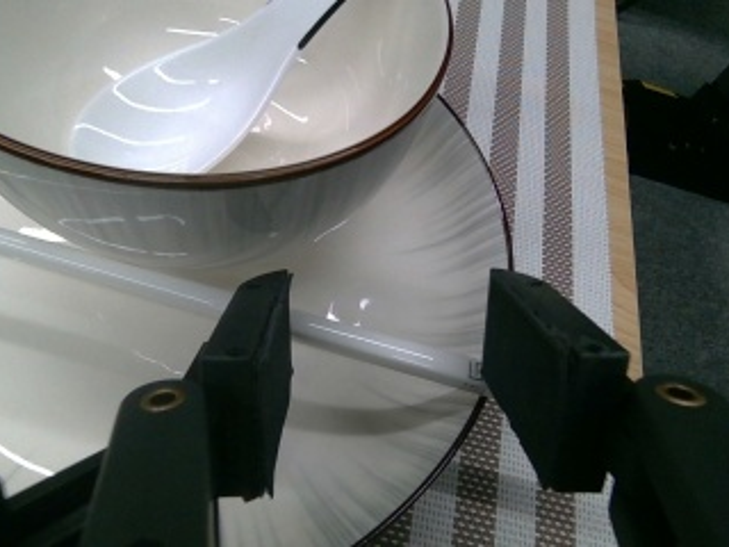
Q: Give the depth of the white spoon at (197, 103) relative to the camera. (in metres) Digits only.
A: 0.13
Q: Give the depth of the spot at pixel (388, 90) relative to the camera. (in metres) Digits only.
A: 0.13
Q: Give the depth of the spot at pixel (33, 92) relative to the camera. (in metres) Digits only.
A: 0.12
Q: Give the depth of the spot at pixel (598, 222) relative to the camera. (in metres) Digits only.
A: 0.19
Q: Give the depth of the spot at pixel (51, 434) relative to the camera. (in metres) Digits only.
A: 0.12
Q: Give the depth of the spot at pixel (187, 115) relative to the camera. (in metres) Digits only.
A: 0.13
